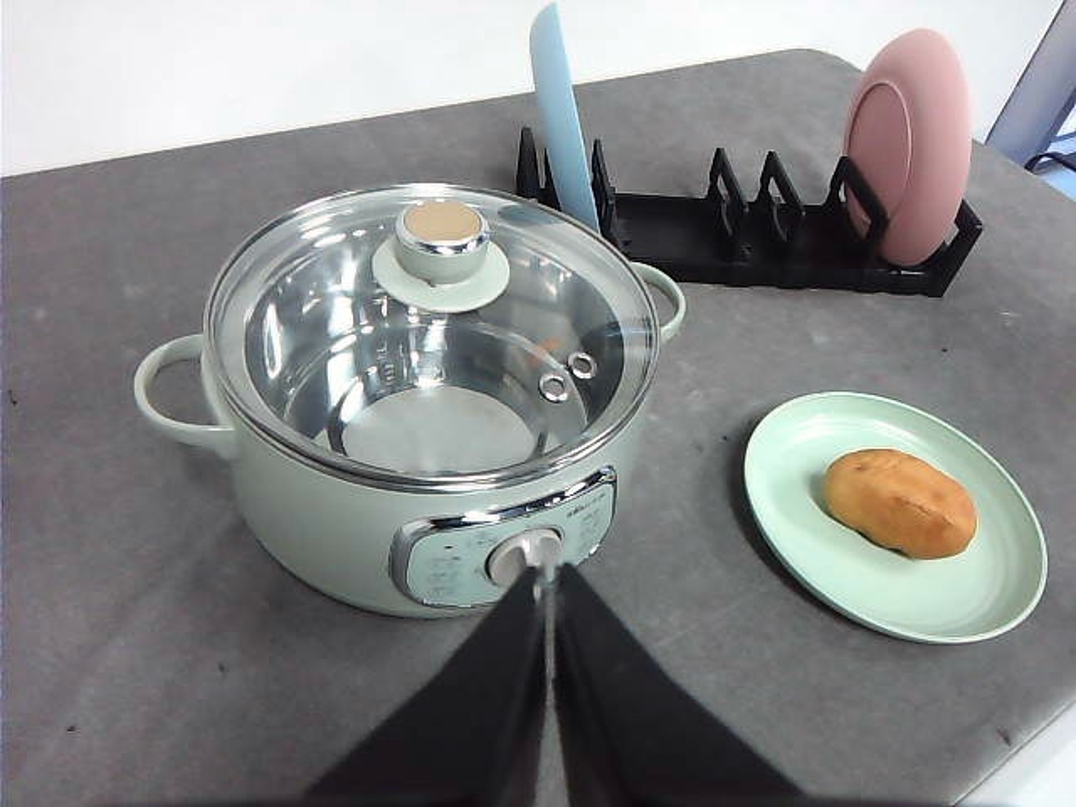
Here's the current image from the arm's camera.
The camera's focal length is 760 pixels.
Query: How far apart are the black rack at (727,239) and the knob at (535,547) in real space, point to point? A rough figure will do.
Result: 18 in.
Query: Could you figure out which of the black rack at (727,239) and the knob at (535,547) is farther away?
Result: The black rack.
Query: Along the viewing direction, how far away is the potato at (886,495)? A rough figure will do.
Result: 19 in.
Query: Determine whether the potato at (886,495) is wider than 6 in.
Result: No.
